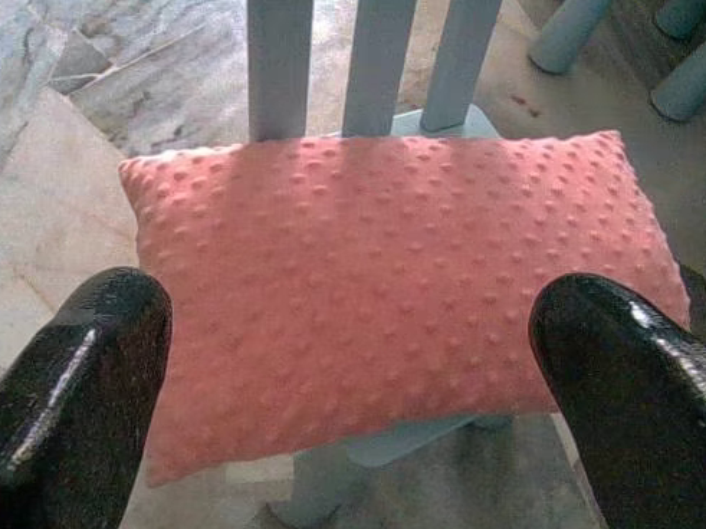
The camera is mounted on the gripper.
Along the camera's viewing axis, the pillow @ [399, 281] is 15.2 in out.
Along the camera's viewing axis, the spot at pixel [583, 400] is 3.6 in out.
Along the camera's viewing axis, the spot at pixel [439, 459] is 29.0 in out.
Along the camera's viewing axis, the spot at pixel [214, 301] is 14.3 in out.
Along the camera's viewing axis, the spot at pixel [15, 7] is 35.0 in out.
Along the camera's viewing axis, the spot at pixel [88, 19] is 35.9 in out.
